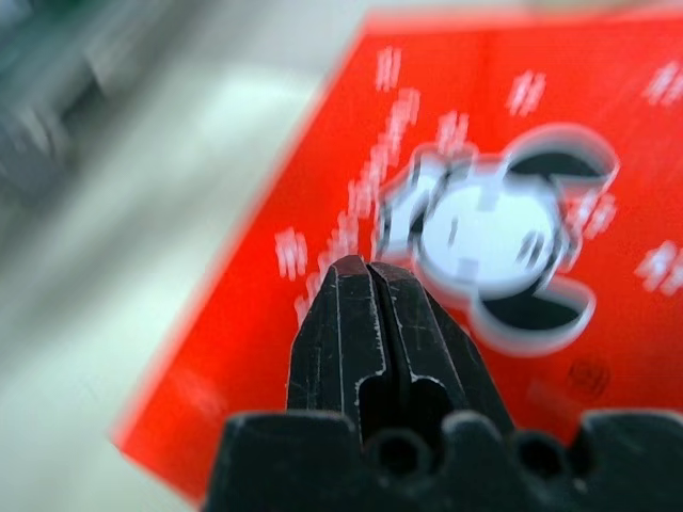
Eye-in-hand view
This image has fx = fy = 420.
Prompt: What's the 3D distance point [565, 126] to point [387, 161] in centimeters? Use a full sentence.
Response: The actual distance between point [565, 126] and point [387, 161] is close to 5.4 centimetres.

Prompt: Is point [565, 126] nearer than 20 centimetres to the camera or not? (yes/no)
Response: yes

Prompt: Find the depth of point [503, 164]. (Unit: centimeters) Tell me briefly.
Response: The camera is separated from point [503, 164] by 13.3 centimetres.

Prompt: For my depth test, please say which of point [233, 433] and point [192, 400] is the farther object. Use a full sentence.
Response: Of point [233, 433] and point [192, 400], the more remote from the camera is point [192, 400].

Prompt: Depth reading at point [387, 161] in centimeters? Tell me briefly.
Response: The image puts point [387, 161] at a depth of 14.5 centimetres.

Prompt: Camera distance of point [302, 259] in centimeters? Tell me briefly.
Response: Point [302, 259] lies at roughly 13.1 centimetres from the camera.

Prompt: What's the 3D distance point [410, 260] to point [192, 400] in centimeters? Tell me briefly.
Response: Between point [410, 260] and point [192, 400], the distance is 7.6 centimetres.

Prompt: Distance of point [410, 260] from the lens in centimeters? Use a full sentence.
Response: In this image, the depth of point [410, 260] is roughly 13.0 centimetres.

